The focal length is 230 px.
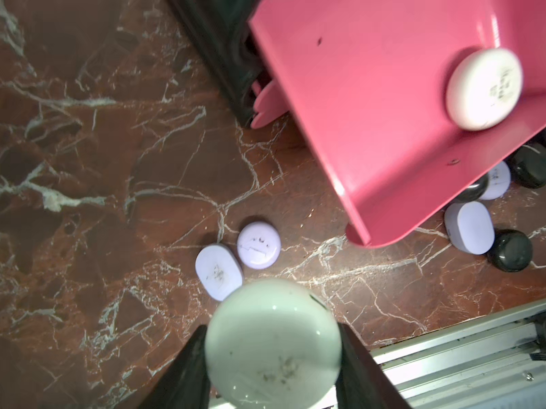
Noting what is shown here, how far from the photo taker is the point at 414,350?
0.943ft

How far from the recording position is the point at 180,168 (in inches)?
10.36

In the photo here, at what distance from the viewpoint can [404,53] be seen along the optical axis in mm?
155

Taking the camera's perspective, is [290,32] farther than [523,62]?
No

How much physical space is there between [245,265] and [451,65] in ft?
0.820

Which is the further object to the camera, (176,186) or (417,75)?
(176,186)

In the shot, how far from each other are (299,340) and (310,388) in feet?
0.052

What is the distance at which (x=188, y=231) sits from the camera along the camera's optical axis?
0.870 feet

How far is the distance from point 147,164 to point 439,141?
0.282 meters

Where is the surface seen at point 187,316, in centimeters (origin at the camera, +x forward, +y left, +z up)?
(26.7, 9.9, -12.2)

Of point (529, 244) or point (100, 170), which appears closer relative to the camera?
point (100, 170)

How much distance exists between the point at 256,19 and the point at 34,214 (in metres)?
0.309

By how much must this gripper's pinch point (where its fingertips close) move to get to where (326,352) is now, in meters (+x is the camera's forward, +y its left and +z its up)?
(-0.023, -0.017, 0.006)

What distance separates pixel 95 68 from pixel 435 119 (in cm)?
33.9

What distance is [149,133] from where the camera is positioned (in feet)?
0.852

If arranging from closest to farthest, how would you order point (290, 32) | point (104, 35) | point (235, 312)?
point (235, 312), point (290, 32), point (104, 35)

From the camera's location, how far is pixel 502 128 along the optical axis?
0.525 ft

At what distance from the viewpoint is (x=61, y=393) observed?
25.8 centimetres

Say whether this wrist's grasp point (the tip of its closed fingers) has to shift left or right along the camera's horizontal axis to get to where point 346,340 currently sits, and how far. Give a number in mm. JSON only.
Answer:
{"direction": "right", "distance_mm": 26}

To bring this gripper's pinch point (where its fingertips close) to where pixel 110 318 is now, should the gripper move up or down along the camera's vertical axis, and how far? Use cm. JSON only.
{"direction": "down", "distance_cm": 7.2}

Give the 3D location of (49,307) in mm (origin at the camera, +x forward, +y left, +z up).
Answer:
(255, 250, -108)

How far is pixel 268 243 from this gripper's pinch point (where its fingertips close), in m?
0.156

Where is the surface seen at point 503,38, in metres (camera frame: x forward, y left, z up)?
(0.161, -0.161, 0.109)

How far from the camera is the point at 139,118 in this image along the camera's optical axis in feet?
0.848

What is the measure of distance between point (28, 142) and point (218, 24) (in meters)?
0.279

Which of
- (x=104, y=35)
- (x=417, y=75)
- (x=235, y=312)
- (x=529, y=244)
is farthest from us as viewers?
(x=529, y=244)

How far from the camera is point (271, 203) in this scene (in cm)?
27.2
